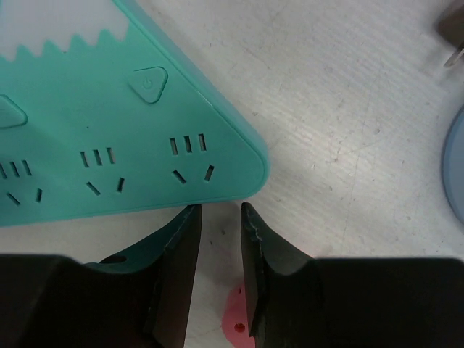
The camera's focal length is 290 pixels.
1. Toward which side of the frame must the teal triangular power strip seen at 109,138 be moved to get to the pink plug seen at 235,322? Select left or right.
[a] left
[b] right
[b]
2. To get the pink plug seen at 235,322 onto the teal triangular power strip seen at 109,138, is the required image direction down or up?
[a] up
[b] down
[a]
